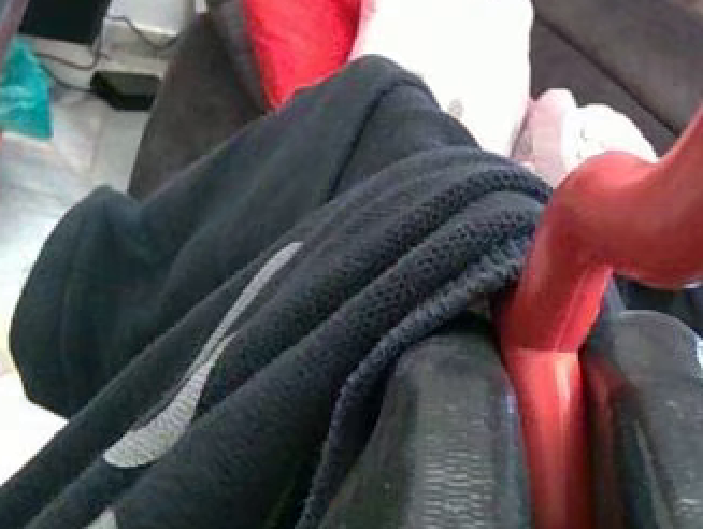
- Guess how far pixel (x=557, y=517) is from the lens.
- Pixel (x=557, y=517) sits about 7.1 centimeters away.
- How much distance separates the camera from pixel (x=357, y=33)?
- Roughly 118.4 centimeters.
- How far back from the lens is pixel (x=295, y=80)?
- Close to 115.7 centimeters.
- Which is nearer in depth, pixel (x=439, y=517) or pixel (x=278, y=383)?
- The closer one is pixel (x=439, y=517).
